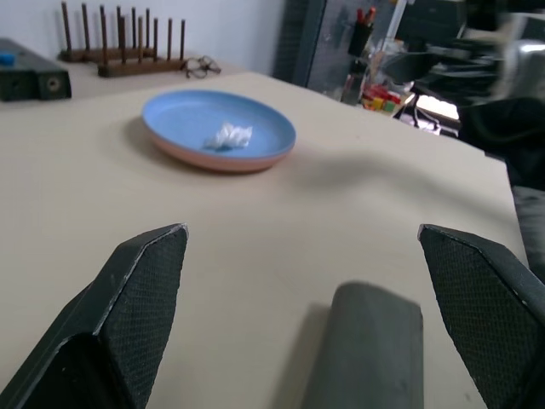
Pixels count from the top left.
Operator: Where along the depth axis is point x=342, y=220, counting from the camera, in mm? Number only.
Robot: 336
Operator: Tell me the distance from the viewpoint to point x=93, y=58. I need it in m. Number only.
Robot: 0.611
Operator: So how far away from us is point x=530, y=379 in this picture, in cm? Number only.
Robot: 6.2
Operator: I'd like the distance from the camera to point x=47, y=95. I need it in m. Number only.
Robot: 0.436
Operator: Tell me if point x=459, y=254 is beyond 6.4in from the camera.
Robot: Nope.
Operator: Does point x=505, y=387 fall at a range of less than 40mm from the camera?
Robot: Nope.
